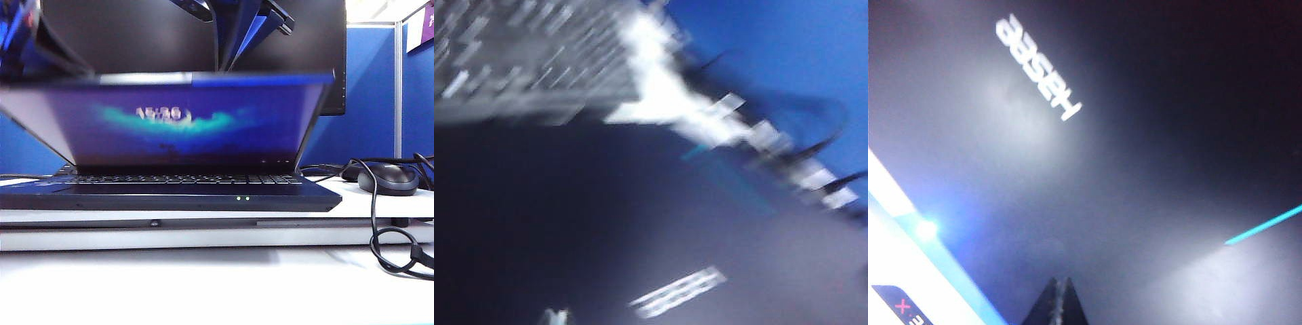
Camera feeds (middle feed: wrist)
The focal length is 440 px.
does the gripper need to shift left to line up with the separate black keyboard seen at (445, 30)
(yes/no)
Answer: Yes
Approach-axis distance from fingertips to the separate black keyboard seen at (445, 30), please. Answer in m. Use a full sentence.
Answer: The forward offset of the separate black keyboard seen at (445, 30) from the gripper's fingertips along the tool axis is 0.237 meters.
